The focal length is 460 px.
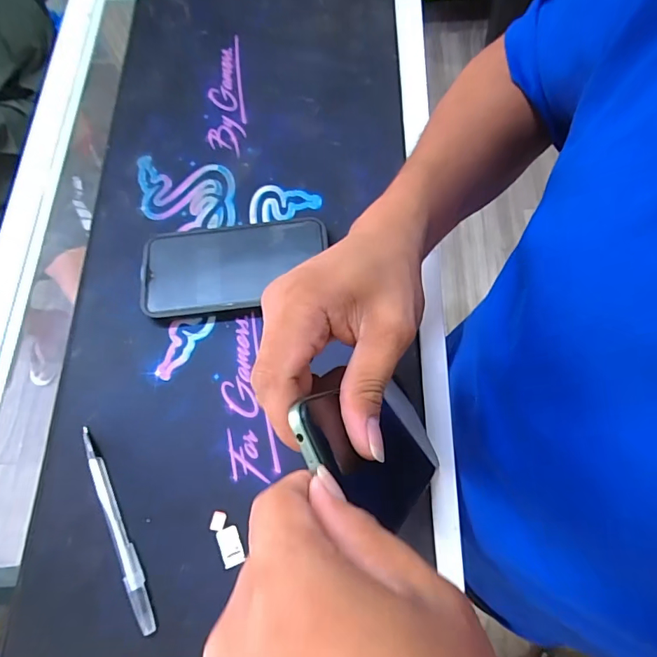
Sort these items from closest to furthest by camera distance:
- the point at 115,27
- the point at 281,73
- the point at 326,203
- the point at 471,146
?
the point at 471,146 → the point at 326,203 → the point at 281,73 → the point at 115,27

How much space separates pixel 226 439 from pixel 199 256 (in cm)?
16.0

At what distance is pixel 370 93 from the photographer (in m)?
0.468

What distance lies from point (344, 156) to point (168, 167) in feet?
0.553

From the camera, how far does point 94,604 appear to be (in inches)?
12.28

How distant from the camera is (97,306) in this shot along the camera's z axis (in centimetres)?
40.5

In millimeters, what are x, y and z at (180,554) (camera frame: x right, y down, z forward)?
(-105, 162, 323)

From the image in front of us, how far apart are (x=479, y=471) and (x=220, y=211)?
1.034 feet

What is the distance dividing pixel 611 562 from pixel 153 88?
0.546 metres

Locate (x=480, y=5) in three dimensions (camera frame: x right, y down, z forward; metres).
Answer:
(0.626, -1.315, 1.899)

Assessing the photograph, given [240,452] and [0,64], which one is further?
[0,64]

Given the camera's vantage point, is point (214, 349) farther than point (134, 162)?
No

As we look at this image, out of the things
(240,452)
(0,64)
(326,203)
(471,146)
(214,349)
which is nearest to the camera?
(471,146)

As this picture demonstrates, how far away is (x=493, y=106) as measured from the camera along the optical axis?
32.1 centimetres

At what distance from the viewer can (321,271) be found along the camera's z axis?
0.221m

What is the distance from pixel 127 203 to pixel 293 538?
0.401 meters

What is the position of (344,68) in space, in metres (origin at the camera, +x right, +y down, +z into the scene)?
(0.018, -0.265, 0.482)

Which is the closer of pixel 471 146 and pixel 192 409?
pixel 471 146

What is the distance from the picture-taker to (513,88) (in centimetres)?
32.7

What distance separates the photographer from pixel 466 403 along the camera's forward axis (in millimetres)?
309

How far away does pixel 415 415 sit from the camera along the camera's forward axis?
33.5cm

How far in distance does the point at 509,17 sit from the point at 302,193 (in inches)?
84.59

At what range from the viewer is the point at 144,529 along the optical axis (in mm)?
330
